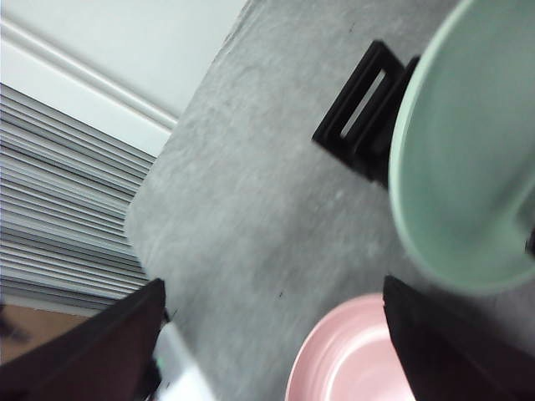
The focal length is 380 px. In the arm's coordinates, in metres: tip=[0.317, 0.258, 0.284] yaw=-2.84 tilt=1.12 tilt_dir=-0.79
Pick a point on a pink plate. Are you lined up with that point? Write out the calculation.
Pink plate: at (346, 361)
Going straight down, the gripper lands at: (509, 372)
Offset right in the image ≈ -0.131 m
Offset up in the image ≈ 0.020 m
Image right, in the arm's axes = (cos(yaw), sin(yaw)) = (cos(-2.84), sin(-2.84)) = (-0.955, -0.297)
Image up, in the arm's axes = (-sin(yaw), cos(yaw)) = (0.297, -0.955)
Move = offset right · image right + offset up · image up = -0.131 · (-0.955, -0.297) + 0.020 · (0.297, -0.955) = (0.131, 0.020) m
Target = tip + move = (0.317, 0.258) + (0.131, 0.020) = (0.448, 0.278) m
Length of the move = √(0.131² + 0.020²) = 0.133 m
Lined up (within 0.02 m)? 0.133 ≥ 0.02, so no
